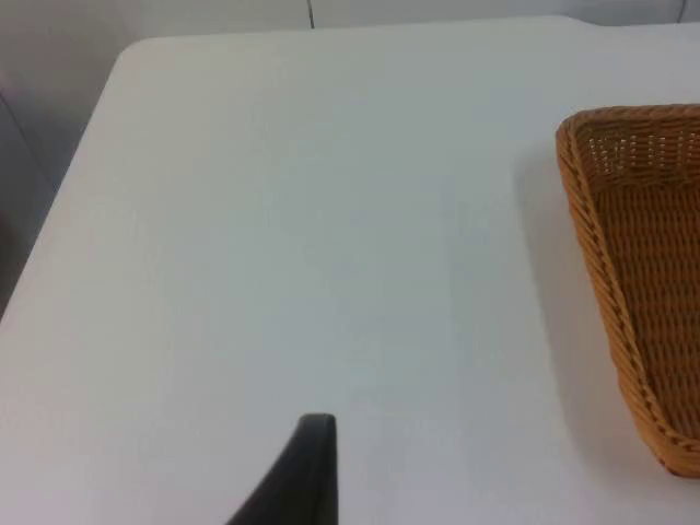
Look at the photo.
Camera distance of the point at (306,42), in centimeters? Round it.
73 centimeters
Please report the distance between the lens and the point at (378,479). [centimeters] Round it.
41 centimeters
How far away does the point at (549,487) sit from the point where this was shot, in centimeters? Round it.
40 centimeters
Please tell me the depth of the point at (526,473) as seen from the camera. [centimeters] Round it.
40 centimeters
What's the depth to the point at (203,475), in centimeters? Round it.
42 centimeters
